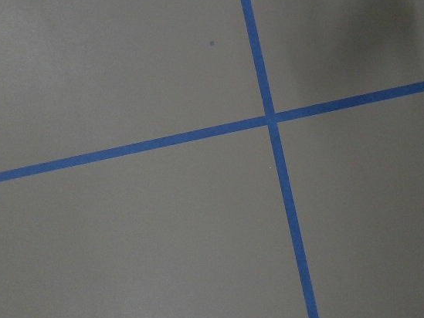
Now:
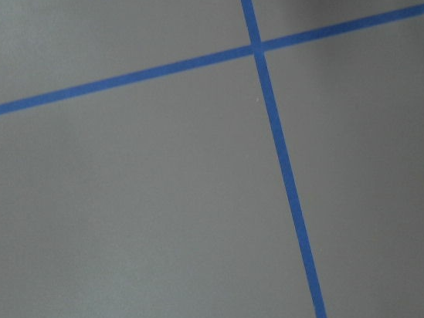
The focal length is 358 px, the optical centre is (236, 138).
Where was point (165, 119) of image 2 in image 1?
[184, 182]
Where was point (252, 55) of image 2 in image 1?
[266, 126]
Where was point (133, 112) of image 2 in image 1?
[155, 175]
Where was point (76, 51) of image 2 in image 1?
[106, 118]
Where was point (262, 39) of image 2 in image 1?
[276, 111]
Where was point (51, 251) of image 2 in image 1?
[75, 301]
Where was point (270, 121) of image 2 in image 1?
[282, 187]
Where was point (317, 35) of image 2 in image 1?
[327, 108]
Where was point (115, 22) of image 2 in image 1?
[142, 93]
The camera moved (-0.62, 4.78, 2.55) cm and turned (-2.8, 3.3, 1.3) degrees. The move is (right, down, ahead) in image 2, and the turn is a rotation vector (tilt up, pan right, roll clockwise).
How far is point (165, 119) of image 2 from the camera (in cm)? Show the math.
Match in image 1: (184, 182)
Lens distortion: small
Without the rotation = (184, 182) rotated by (2.8, -3.3, -1.3) degrees = (164, 166)
Shift in y = 166 - 119 = 47 px
Pixels from centre = 166 - 138 = 28 px
Depth = (focal length · move down - pixels from centre · move ahead) / shift = (358 · 4.78 - 28 · 2.55) / 47 = (1711.24 - 71.4) / 47 = 1639.84 / 47 = 34.9 cm
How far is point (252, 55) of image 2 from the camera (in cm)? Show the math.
Match in image 1: (266, 126)
Lens distortion: small
Without the rotation = (266, 126) rotated by (2.8, -3.3, -1.3) degrees = (245, 108)
Shift in y = 108 - 55 = 53 px
Pixels from centre = 108 - 138 = -30 px
Depth = (focal length · move down - pixels from centre · move ahead) / shift = (358 · 4.78 - (-30) · 2.55) / 53 = (1711.24 - (-76.5)) / 53 = 1787.74 / 53 = 33.7 cm
